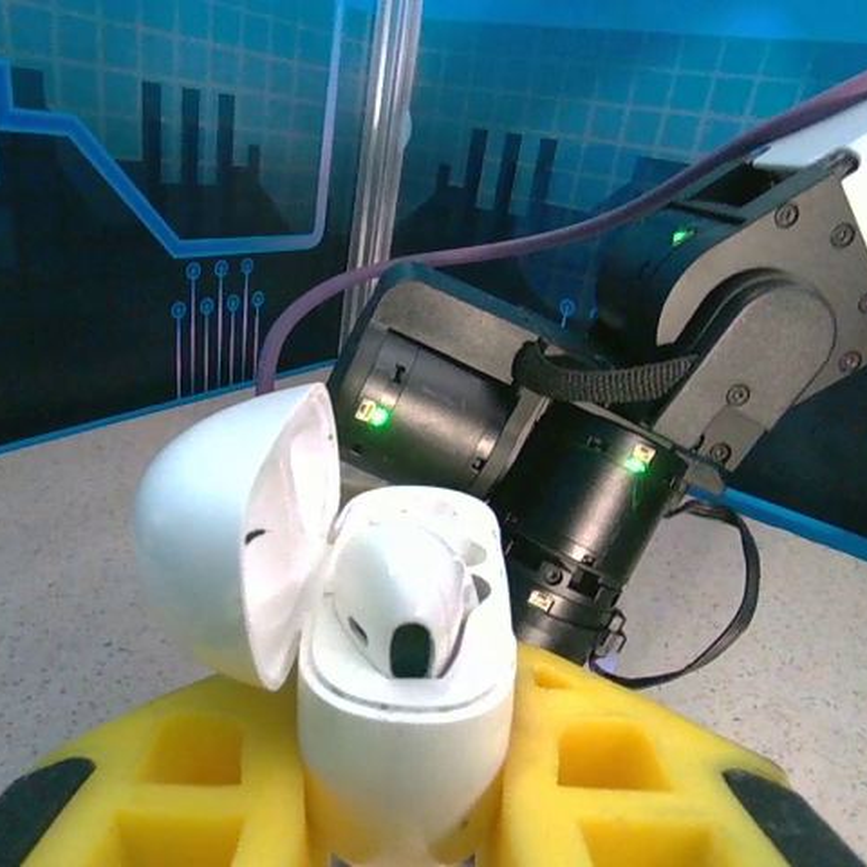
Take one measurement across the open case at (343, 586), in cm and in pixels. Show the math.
Real span ≈ 4.3 cm
Opposite edges: (207, 420), (496, 774)
Span in pixels = √((496 − 207)² + (774 − 420)²) = 457 px
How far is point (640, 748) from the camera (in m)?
0.066
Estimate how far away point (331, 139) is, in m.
0.812
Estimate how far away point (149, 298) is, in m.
0.688
